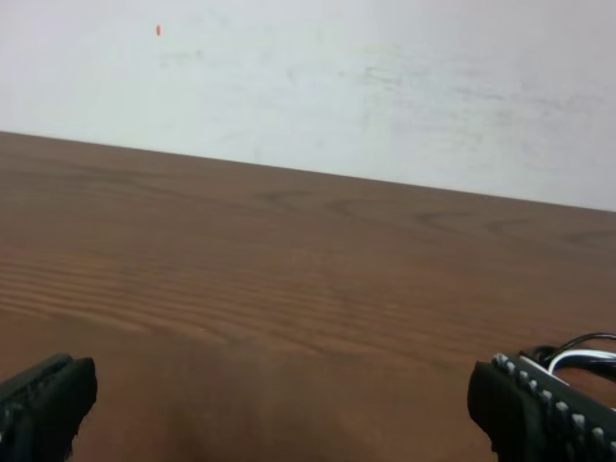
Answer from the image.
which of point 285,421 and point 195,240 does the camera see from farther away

point 195,240

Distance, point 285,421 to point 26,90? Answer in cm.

56.5cm

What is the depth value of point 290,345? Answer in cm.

32.0cm

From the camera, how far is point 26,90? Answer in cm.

54.9cm

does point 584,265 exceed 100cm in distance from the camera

no

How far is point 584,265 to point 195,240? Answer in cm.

43.3cm

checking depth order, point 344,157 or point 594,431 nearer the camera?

point 594,431

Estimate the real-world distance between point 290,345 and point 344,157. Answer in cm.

33.8cm

